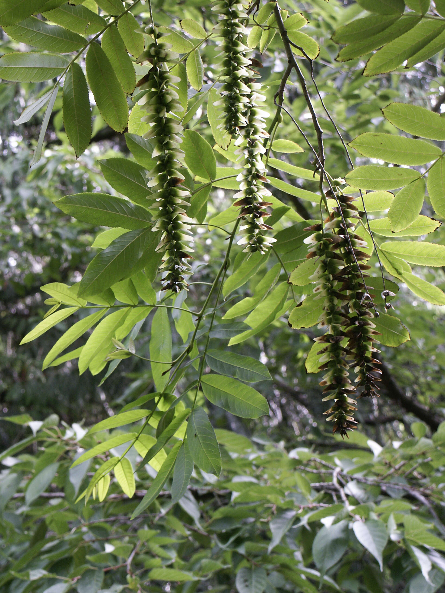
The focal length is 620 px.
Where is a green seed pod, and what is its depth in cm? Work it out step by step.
Pixel: (167, 166)
Opposite edges: (155, 41), (178, 290)
Apparent size = √((178 − 155)² + (290 − 41)²) = 250 px
Physical size ≈ 24.1 cm
Distance from the camera = focal length × physical size ÷ apparent size = 620 × 24.1 ÷ 250 = 59.8 cm
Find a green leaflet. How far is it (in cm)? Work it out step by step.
Pixel: (105, 210)
Opposite edges: (54, 202), (149, 219)
Apparent size = √((149 − 54)² + (219 − 202)²) = 97 px
Physical size ≈ 9.8 cm
Distance from the camera = focal length × physical size ÷ apparent size = 620 × 9.8 ÷ 97 = 62.6 cm
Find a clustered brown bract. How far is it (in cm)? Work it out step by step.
Pixel: (344, 312)
Opposite edges: (337, 197), (346, 435)
Apparent size = √((346 − 337)² + (435 − 197)²) = 238 px
Physical size ≈ 23.8 cm
Distance from the camera = focal length × physical size ÷ apparent size = 620 × 23.8 ÷ 238 = 62.0 cm
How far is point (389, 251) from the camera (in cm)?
73.3
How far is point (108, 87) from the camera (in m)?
0.629
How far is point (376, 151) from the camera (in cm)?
61.2
